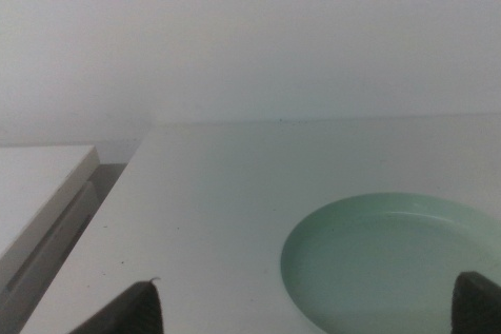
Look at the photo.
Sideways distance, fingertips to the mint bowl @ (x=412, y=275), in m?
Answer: right: 0.090 m
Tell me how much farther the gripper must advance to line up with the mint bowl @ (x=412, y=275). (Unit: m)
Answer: 0.221 m
